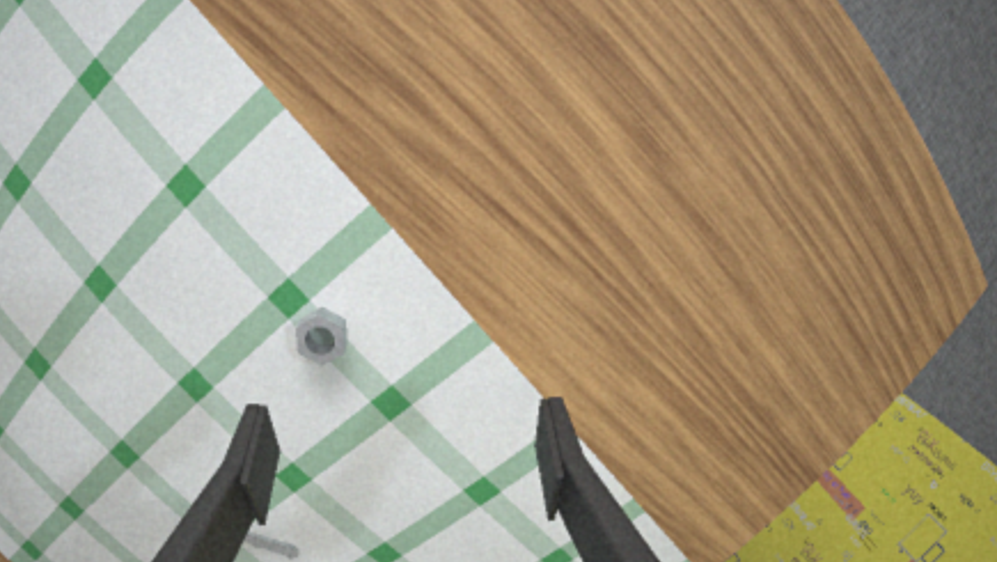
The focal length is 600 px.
Tell me the distance from the viewpoint to the nut near 312,345.
Options: 0.104 meters | 0.390 meters | 0.201 meters | 0.053 meters
-> 0.201 meters
Say whether the arm needs to shift left or right to align with the nut near 312,345.
Options: right | left
-> left
How far should I advance the hand so its fingertips are level with the spot at pixel 626,145?
Options: 0.042 meters | 0.071 meters
-> 0.071 meters
Left/right offset of the spot at pixel 805,455 with respect to the end effector?
Options: left by 0.173 meters | right by 0.173 meters
-> right by 0.173 meters
Determine if the spot at pixel 626,145 is positioned left of the end effector.
Options: Yes | No
-> No
Check whether the spot at pixel 333,342 lies right of the TCP.
Options: No | Yes
-> No
